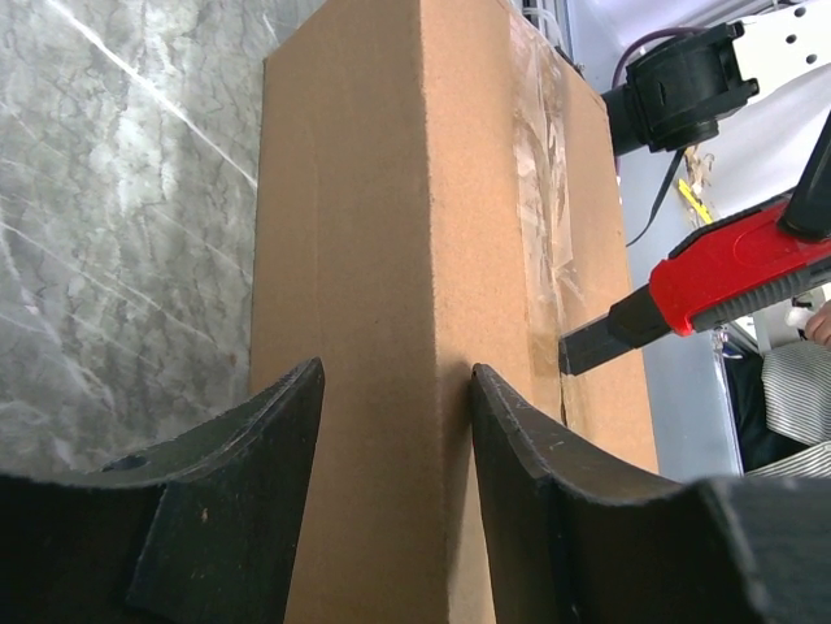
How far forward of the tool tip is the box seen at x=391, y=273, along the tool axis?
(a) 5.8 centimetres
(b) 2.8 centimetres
(b) 2.8 centimetres
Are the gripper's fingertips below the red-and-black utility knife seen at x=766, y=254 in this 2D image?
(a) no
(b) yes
(b) yes
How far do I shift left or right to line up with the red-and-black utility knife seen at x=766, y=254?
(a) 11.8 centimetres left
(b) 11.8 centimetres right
(b) 11.8 centimetres right
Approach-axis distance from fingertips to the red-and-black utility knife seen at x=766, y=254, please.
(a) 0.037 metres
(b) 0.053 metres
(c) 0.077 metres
(a) 0.037 metres
